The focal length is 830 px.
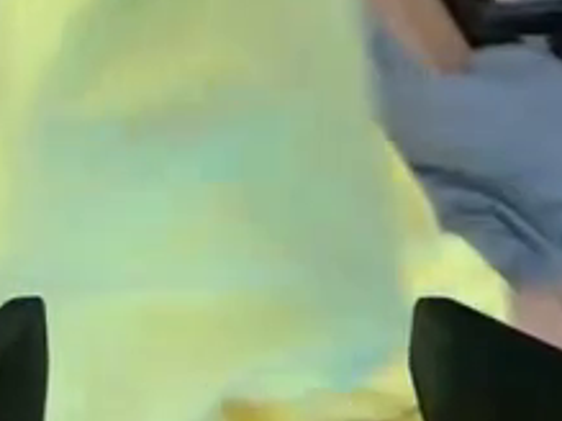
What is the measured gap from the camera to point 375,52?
50.2cm

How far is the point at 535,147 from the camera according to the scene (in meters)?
0.47

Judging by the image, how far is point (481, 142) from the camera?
0.47 metres

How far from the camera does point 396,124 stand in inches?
18.72

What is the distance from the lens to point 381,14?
530 millimetres

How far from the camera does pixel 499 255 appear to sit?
1.549ft

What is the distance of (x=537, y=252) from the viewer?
481 millimetres

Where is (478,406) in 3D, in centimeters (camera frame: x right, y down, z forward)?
(2.1, 2.1, 9.3)

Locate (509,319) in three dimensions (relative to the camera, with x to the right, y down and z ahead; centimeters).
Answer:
(12.3, 6.0, 48.1)

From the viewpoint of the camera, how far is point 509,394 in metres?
0.09

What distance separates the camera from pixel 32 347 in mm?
89
